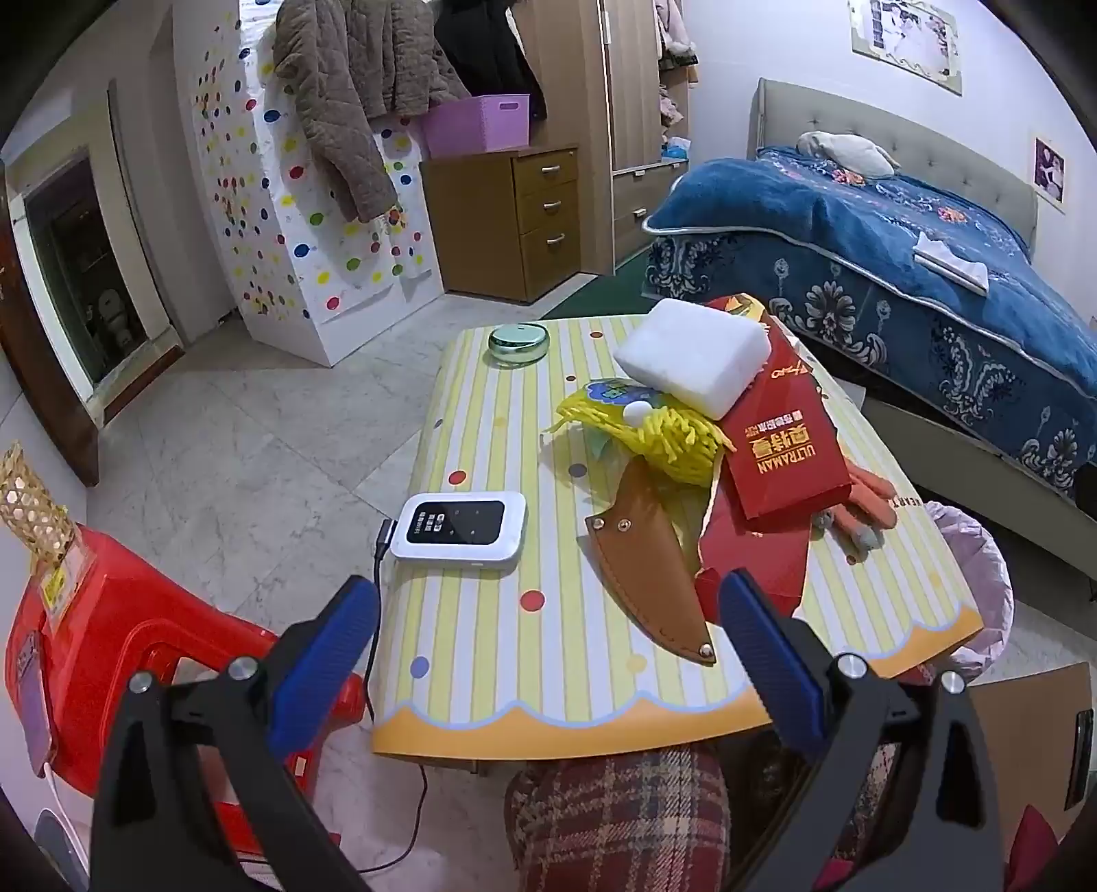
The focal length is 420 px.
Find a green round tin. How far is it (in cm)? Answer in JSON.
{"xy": [518, 340], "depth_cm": 44.7}
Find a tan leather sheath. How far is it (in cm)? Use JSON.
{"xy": [645, 570], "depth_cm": 25.3}
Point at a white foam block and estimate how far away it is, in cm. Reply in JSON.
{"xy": [693, 354], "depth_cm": 25.9}
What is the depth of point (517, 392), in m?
0.42
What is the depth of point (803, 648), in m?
0.07
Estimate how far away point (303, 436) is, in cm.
110.7
